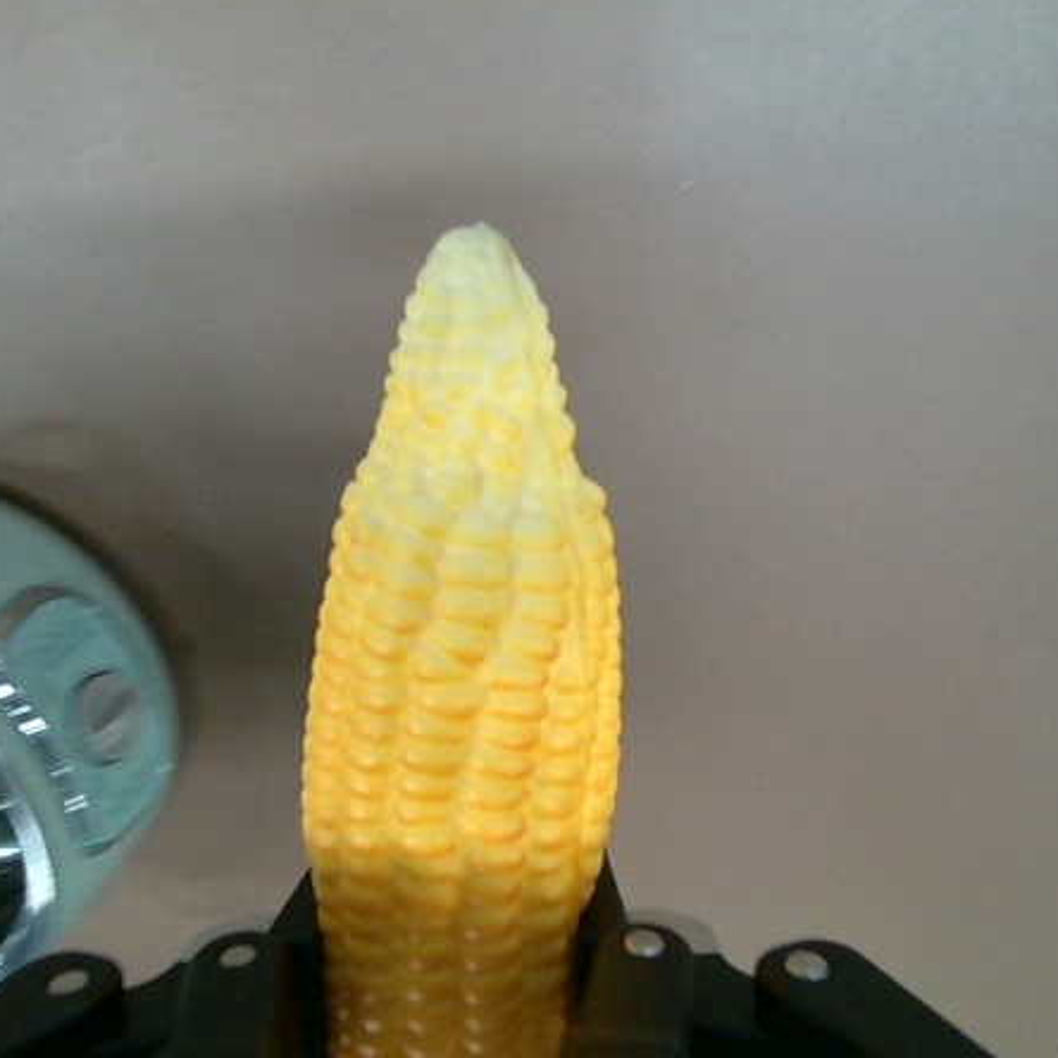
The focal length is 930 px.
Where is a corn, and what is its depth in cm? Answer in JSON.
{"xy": [465, 677], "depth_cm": 10.5}
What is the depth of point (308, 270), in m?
0.395
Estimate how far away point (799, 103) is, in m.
0.348
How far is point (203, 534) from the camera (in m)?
0.455
